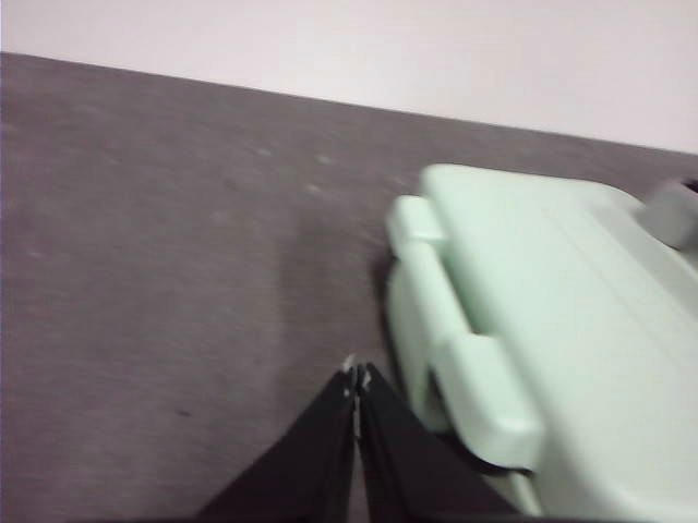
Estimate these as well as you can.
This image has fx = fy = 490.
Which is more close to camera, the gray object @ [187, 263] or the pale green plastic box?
the pale green plastic box
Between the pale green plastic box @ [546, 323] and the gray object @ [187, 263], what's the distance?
24.3cm
